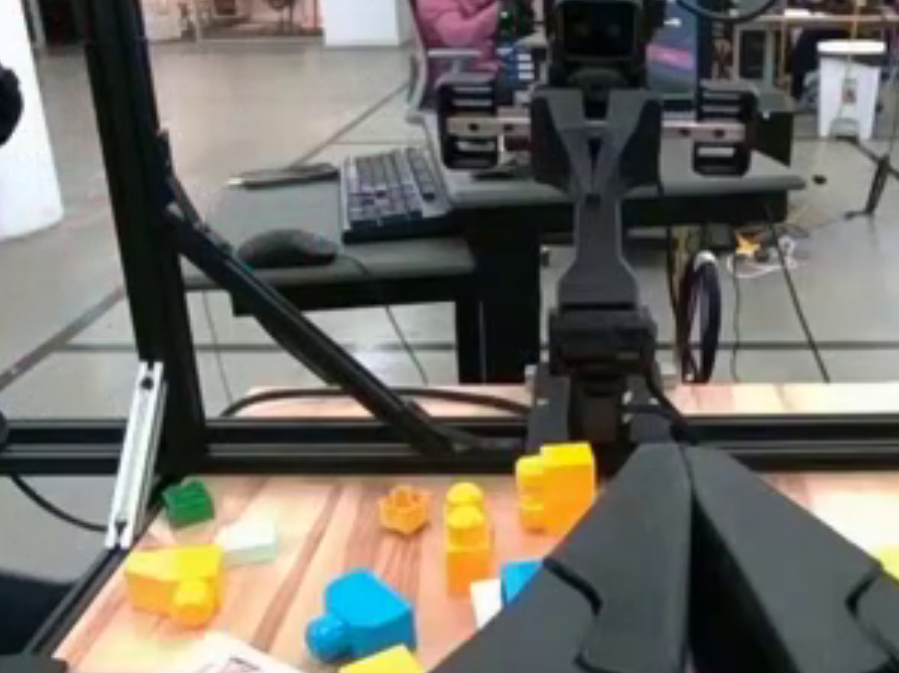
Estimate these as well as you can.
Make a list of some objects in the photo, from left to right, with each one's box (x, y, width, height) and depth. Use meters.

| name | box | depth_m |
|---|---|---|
| yellow toy block | [124, 543, 99, 73] | 0.679 |
| green cube | [163, 480, 54, 48] | 0.779 |
| yellow toy block | [169, 579, 48, 49] | 0.657 |
| white block | [214, 516, 64, 51] | 0.743 |
| black computer mouse | [238, 229, 100, 40] | 1.191 |
| blue toy block | [305, 570, 111, 94] | 0.620 |
| yellow toy block | [380, 486, 48, 51] | 0.778 |
| orange toy block | [443, 504, 52, 94] | 0.702 |
| white trash bin | [818, 39, 69, 103] | 5.708 |

